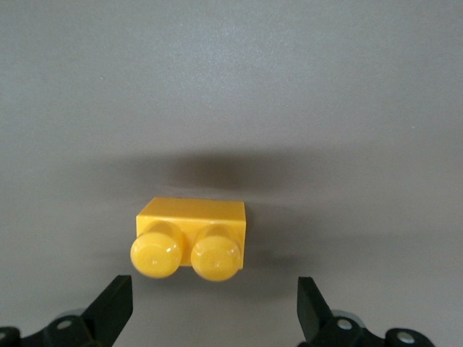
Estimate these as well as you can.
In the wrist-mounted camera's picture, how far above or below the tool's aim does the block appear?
up: 3 centimetres
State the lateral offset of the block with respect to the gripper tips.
left: 1 centimetre
